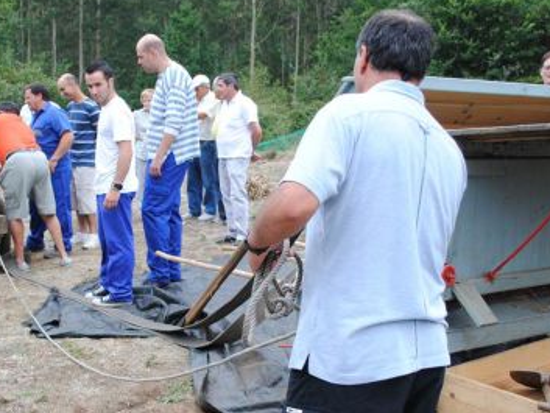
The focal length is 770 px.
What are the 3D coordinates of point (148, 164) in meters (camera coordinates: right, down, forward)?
(-1.09, -0.36, 6.60)

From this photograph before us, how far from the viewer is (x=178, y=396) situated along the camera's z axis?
15.2ft

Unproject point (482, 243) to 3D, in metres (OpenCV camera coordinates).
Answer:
(1.24, 0.23, 4.79)

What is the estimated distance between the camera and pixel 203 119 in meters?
10.7

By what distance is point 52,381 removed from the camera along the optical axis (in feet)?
16.0

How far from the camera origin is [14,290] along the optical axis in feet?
23.0

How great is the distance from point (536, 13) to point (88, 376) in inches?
933

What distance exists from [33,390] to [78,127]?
4.47 m

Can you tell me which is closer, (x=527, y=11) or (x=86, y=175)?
(x=86, y=175)

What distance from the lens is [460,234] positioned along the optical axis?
4.66m

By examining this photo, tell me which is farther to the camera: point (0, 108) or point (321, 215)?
point (0, 108)

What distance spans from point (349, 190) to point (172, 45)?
137ft

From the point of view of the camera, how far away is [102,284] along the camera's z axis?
6.76m

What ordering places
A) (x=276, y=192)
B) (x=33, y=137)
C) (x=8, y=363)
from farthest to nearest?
1. (x=33, y=137)
2. (x=8, y=363)
3. (x=276, y=192)

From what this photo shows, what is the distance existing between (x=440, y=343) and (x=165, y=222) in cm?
471

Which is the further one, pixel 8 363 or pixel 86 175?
pixel 86 175

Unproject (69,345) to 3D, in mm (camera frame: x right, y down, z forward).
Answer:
(-1540, 1036, 5597)

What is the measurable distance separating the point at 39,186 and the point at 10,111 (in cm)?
103

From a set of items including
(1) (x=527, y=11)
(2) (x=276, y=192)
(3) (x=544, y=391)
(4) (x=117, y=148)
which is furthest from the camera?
(1) (x=527, y=11)

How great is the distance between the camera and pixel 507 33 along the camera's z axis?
83.5 feet

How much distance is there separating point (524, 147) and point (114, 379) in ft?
9.78

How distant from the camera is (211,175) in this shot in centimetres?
1117

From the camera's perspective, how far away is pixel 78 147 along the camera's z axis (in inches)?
344
